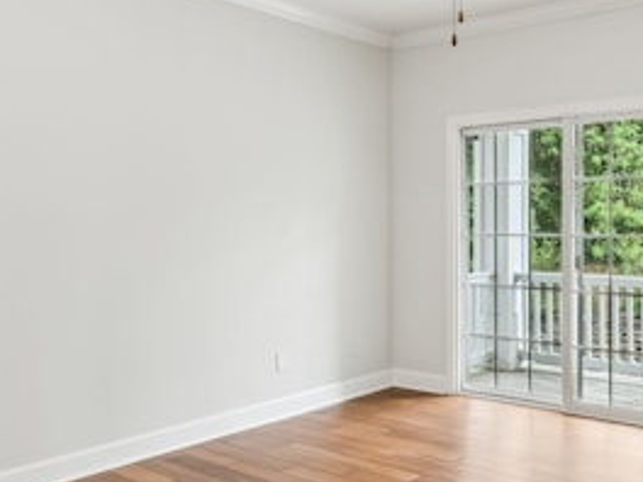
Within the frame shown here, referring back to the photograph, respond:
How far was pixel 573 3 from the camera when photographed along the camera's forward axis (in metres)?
4.55

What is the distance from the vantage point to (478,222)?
17.5 ft

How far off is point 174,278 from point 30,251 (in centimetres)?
80

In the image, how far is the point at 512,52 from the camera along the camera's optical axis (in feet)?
16.2

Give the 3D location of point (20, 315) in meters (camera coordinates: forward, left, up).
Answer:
(3.70, 1.37, -0.34)

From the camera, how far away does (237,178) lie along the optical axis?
4.62 meters

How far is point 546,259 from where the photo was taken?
4991 mm

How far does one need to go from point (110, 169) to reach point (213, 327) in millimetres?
1087

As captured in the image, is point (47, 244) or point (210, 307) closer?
point (47, 244)

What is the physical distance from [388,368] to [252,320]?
4.71ft

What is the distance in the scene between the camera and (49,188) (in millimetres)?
3805

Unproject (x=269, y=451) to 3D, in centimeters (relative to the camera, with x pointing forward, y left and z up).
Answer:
(420, 27, -115)

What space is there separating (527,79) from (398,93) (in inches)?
43.4

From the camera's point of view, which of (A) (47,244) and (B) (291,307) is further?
(B) (291,307)

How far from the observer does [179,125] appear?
432 centimetres

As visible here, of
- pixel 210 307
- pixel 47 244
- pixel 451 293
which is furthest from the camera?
pixel 451 293

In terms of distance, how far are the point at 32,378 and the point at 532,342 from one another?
317 cm

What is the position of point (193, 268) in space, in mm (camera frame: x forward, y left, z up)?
(4391, 700, -158)

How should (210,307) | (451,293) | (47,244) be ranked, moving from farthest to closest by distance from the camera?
(451,293) → (210,307) → (47,244)

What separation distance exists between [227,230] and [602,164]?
238 centimetres

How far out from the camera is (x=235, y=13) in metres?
4.60

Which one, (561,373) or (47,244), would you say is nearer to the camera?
(47,244)

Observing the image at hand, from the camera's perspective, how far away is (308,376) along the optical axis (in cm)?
507
